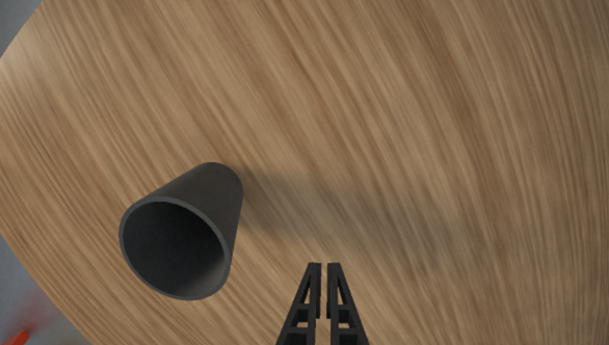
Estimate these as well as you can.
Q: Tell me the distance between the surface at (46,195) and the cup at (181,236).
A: 177 millimeters
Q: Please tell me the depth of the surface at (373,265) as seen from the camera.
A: 277 millimeters
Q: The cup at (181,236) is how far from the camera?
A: 229 millimeters
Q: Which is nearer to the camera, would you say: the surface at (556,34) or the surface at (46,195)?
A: The surface at (556,34)
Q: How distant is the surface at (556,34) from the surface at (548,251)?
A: 210 millimeters
